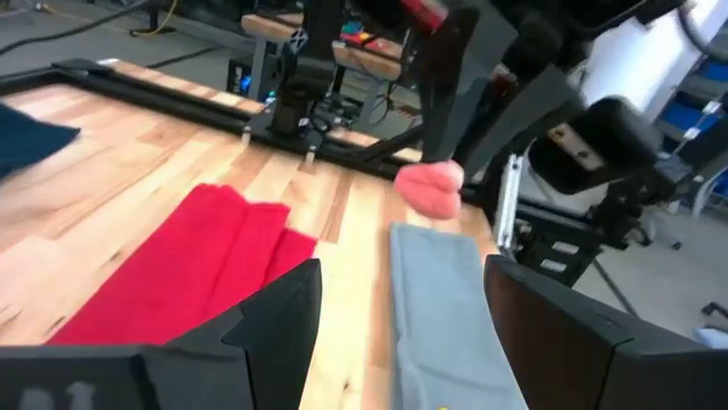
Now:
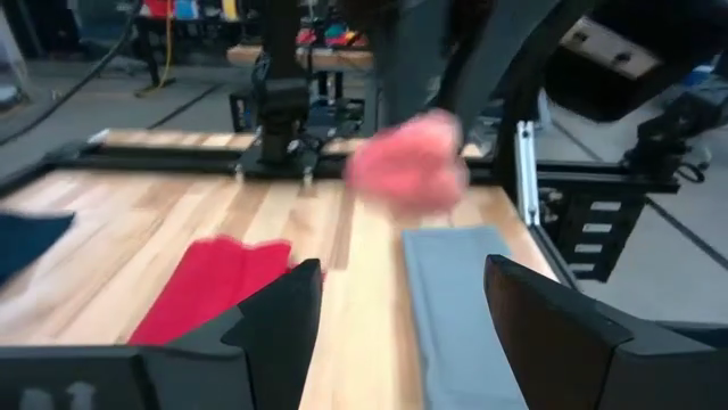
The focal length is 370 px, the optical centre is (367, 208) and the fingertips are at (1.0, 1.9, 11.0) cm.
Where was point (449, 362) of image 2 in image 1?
[419, 340]
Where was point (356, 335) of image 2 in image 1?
[339, 301]
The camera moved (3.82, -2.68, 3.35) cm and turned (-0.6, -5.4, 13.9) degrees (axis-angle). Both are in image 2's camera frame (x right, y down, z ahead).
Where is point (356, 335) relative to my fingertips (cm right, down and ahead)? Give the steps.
In image 1: (339, 301)
Lens distortion: small
Corrected for the turn = (339, 301) rotated by (0.6, 5.4, -13.9) degrees = (396, 297)
Parallax in x = 396 − 356 = 40 px
Pixels from centre = 396 − 367 = 29 px
Depth = (focal length × move right − pixels from centre × move ahead) ÷ parallax = (370 × 3.82 − 29 × 3.35) ÷ 40 = (1413.4 − 97.15) ÷ 40 = 1316.25 ÷ 40 = 32.9 cm
Right of the camera = (x − centre x) × depth ÷ focal length = (356 − 367) × 32.9 ÷ 370 = -1.0 cm
Down from the camera = (y − centre y) × depth ÷ focal length = (335 − 208) × 32.9 ÷ 370 = 11.3 cm
From the fingertips = (right, down, depth) − fingertips = (-1.0, 11.3, 32.9) − (1.0, 1.9, 11.0) = (-2.0, 9.4, 21.9) cm
Between the fingers? no
